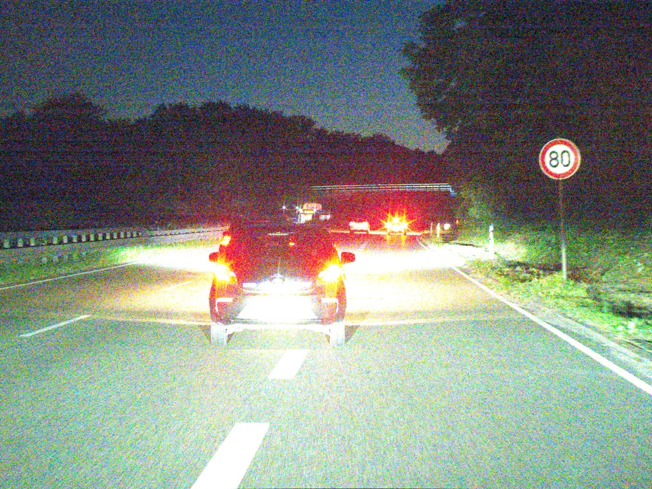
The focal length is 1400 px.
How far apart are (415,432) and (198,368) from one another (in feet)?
15.4

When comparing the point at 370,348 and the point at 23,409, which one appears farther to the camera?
the point at 370,348

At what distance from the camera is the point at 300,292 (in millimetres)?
15417

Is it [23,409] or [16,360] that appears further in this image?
[16,360]

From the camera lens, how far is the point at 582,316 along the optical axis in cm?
2105

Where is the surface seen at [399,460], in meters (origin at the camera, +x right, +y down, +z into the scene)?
(0.47, 1.38, 8.99)

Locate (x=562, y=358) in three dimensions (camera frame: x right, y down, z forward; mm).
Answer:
(2663, 1280, 15709)

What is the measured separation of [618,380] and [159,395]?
4492 millimetres

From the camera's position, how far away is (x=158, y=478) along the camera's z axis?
829cm

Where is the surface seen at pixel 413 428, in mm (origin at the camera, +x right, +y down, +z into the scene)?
(652, 1360, 10362)

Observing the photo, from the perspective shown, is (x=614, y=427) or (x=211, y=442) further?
(x=614, y=427)

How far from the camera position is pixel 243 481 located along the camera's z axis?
27.3 feet

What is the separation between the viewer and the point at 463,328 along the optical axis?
20.0 m

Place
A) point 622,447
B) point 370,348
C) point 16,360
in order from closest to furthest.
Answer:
point 622,447 < point 16,360 < point 370,348

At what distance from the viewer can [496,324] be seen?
20.6 meters

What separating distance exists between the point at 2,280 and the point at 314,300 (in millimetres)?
17356

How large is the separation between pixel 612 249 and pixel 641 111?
12.9ft

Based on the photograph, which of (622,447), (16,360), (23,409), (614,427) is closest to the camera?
(622,447)

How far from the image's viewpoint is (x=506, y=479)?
834 cm

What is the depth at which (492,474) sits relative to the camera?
28.3 ft

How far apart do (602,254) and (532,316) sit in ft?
58.1

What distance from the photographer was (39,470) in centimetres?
855

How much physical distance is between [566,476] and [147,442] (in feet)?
9.71
